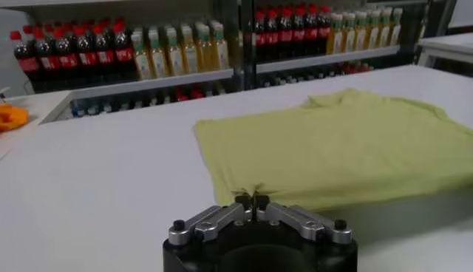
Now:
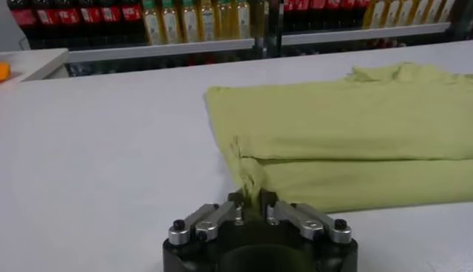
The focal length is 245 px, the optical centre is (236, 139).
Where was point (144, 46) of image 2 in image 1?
[136, 82]
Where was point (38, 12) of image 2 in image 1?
[41, 59]
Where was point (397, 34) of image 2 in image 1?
[357, 57]
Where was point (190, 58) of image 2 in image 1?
[177, 89]
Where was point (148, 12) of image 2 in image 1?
[138, 53]
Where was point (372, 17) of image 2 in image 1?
[334, 45]
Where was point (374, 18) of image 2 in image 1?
[335, 46]
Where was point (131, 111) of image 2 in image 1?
[135, 144]
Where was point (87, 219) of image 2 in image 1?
[116, 222]
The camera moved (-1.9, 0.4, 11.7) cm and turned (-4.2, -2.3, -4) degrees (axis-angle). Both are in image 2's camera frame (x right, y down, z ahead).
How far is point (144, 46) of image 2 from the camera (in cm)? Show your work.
Match in image 1: (136, 82)
Lens distortion: small
Without the rotation = (136, 82) rotated by (4.2, 2.3, 4) degrees = (150, 57)
Shift in y = 57 - 46 = 11 px
Pixels from centre = 57 - 139 = -82 px
Depth = (focal length * move down - pixels from centre * move ahead) / shift = (245 * 0.4 - (-82) * 11.7) / 11 = (98 - (-959.4)) / 11 = 1057.4 / 11 = 96.1 cm
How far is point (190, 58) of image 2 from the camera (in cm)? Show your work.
Match in image 1: (177, 89)
Lens distortion: small
Without the rotation = (177, 89) rotated by (4.2, 2.3, 4) degrees = (191, 67)
Shift in y = 67 - 58 = 9 px, too small to triangulate
Depth by eye ≈ 112.8 cm
